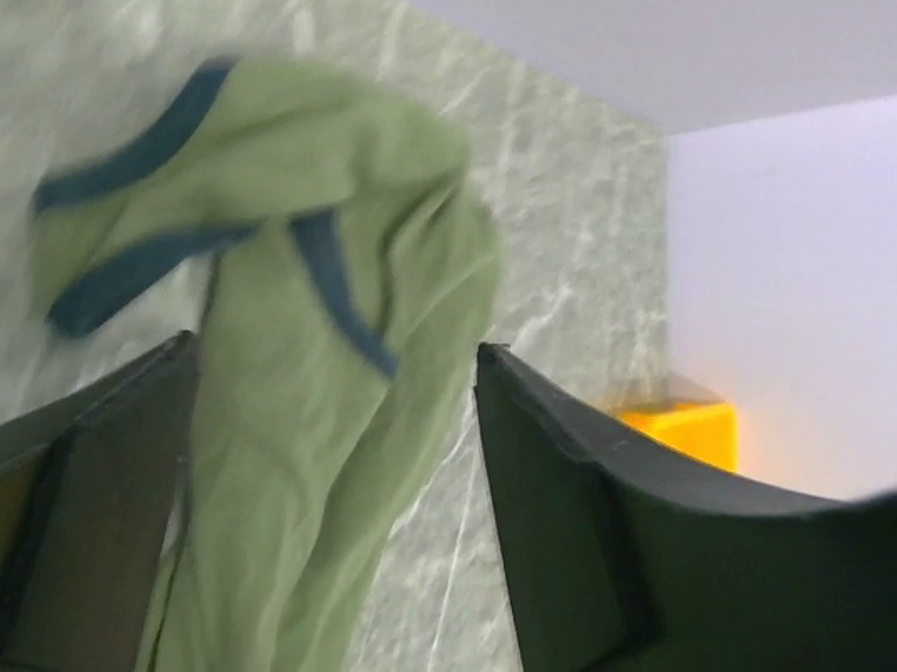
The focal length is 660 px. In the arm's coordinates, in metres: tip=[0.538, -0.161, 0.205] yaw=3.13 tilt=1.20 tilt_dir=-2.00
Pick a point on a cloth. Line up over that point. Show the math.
Cloth: at (339, 217)
Where the gripper would land: (40, 354)
Gap right in the picture ≈ 0.138 m
Gap up in the picture ≈ 0.078 m
Picture right, in the arm's axes = (cos(yaw), sin(yaw)) = (cos(3.13), sin(3.13)) = (-1.000, 0.012)
Picture up, in the arm's axes = (-sin(yaw), cos(yaw)) = (-0.012, -1.000)
Move = gap right · picture right + gap up · picture up = 0.138 · (-1.000, 0.012) + 0.078 · (-0.012, -1.000) = (-0.139, -0.076) m
Target = tip + move = (0.538, -0.161) + (-0.139, -0.076) = (0.399, -0.237) m
Distance to move = √((-0.139)² + (-0.076)²) = 0.158 m
Lined up before moving (within 0.02 m)? 0.158 ≥ 0.02, so no
